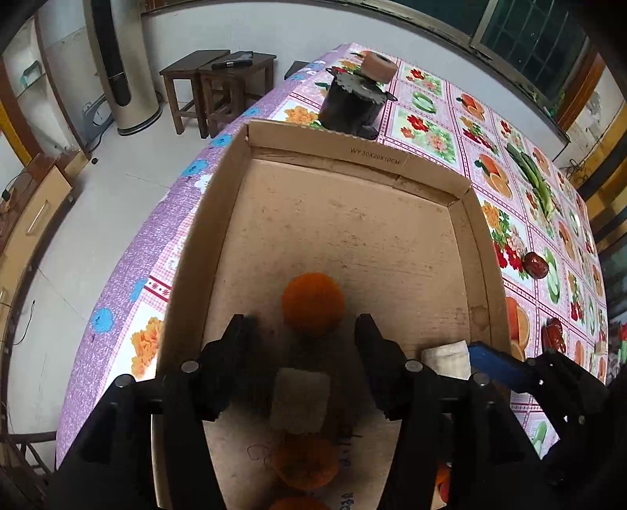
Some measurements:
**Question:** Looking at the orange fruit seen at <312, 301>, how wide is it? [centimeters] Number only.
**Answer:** 3.2

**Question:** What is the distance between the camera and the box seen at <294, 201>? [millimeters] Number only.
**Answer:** 173

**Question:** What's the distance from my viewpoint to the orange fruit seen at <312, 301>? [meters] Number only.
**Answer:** 0.115

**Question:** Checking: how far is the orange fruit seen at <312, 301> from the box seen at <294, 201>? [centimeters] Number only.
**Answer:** 8.5

